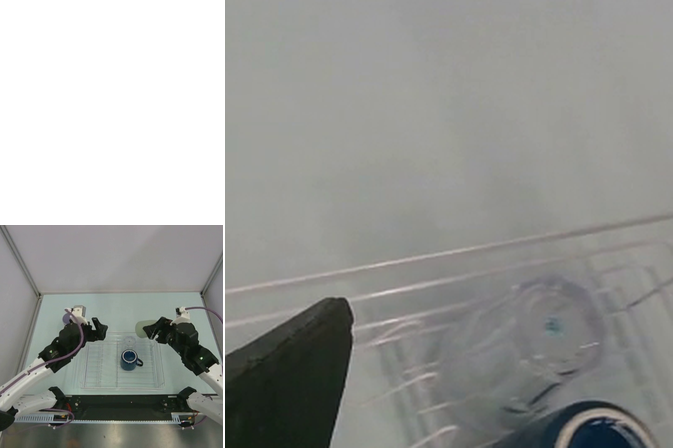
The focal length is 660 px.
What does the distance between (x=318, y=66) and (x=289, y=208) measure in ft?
0.447

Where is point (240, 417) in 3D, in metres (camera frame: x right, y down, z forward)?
(-0.029, 0.028, 0.096)

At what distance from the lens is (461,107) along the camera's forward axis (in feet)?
1.886

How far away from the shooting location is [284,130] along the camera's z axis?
0.503 m

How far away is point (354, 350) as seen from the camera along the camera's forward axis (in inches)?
17.28

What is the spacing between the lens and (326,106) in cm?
52.6

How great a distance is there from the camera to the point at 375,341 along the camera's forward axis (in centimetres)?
44.5

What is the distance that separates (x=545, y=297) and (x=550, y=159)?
229 millimetres

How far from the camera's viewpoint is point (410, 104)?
1.825ft

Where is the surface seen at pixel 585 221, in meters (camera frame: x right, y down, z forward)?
(0.119, -0.002, 0.561)

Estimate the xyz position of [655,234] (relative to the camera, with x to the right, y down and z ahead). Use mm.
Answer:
(189, 10, 582)

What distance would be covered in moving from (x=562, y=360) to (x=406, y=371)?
0.406ft

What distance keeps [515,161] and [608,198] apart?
94mm

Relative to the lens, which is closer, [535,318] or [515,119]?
[535,318]

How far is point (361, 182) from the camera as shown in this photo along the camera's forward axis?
0.503m

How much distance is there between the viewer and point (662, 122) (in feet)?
2.180

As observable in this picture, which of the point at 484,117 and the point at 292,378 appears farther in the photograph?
the point at 484,117

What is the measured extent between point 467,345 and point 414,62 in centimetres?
28.3

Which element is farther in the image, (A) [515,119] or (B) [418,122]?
(A) [515,119]

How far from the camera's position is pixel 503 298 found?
0.384 meters

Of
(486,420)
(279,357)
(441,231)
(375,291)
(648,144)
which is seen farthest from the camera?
(648,144)

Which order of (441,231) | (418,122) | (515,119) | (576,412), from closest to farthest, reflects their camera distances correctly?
(576,412) → (441,231) → (418,122) → (515,119)
